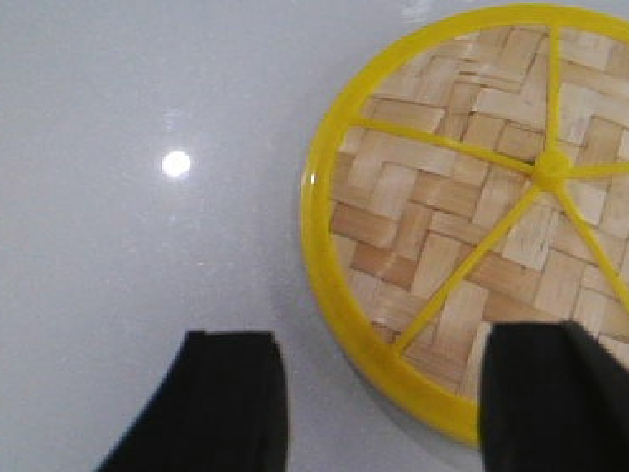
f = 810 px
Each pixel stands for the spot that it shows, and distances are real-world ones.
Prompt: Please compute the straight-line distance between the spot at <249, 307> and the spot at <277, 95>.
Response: about 4.5 inches

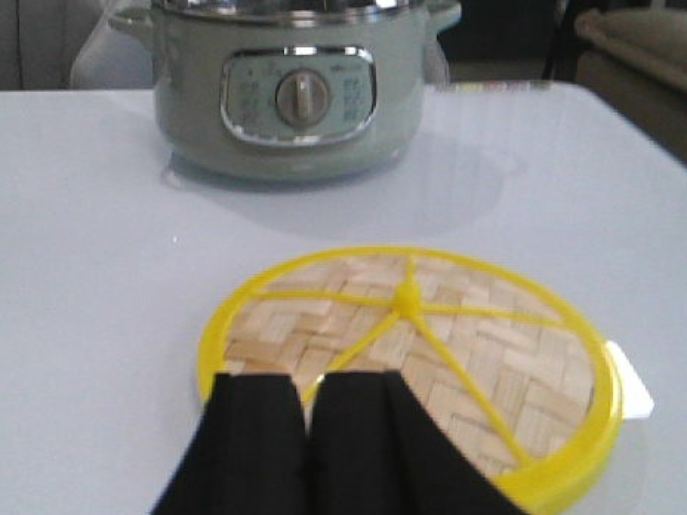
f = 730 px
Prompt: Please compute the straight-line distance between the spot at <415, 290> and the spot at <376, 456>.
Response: about 12.0 inches

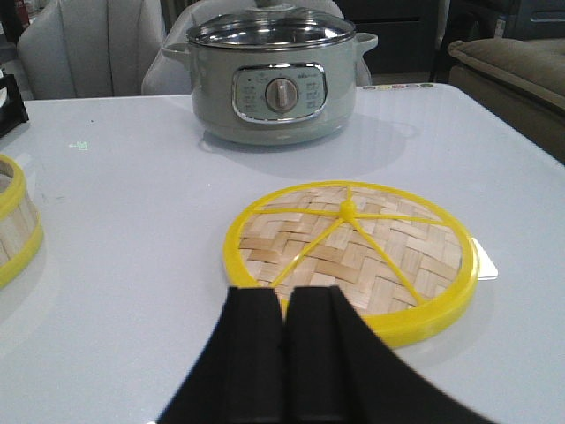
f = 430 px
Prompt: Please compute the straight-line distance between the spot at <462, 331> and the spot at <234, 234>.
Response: about 8.0 inches

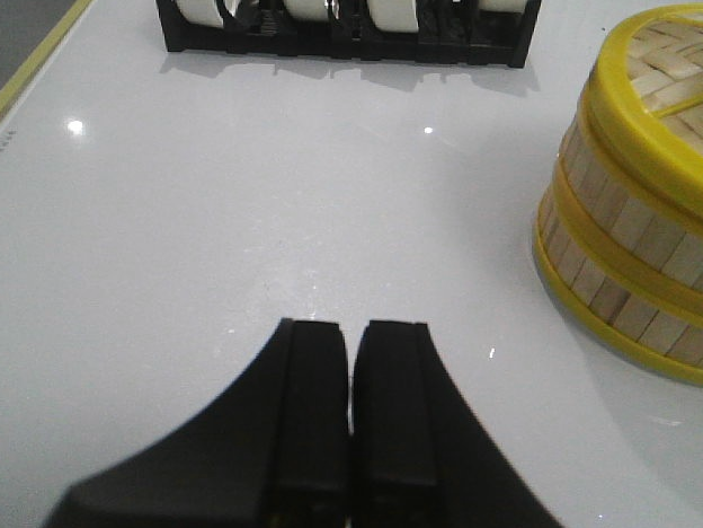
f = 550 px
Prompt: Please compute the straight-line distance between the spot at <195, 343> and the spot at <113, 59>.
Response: about 15.4 inches

